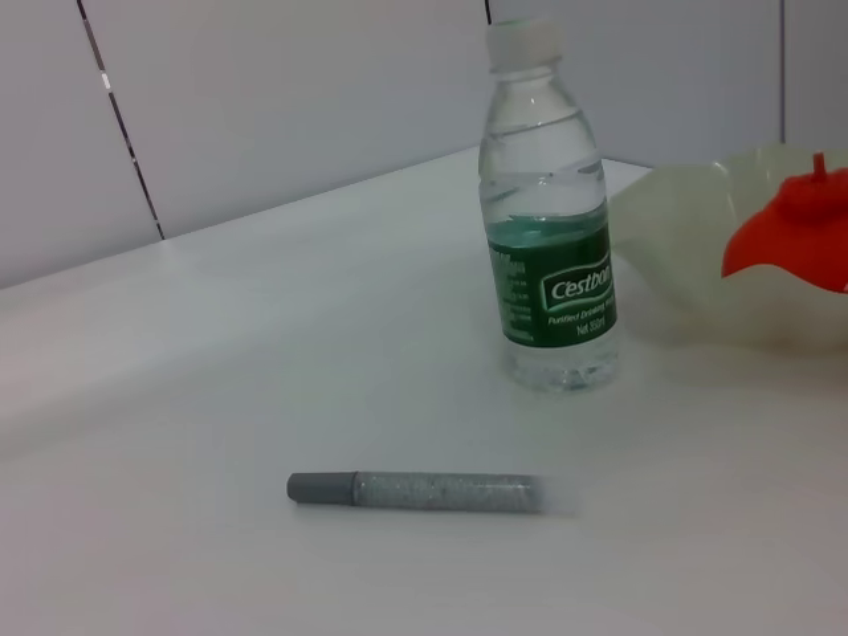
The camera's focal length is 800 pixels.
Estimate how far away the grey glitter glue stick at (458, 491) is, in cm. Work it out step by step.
Physical span ≈ 12.8 cm
Edges: (288, 486), (563, 495)
Span in the image = √((563 − 288)² + (495 − 486)²) = 275 px
Distance from the camera = focal length × physical span ÷ span in the image = 800 × 12.8 ÷ 275 = 37.2 cm
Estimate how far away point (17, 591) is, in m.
0.356
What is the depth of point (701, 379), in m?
0.408
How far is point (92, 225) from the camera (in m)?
0.803
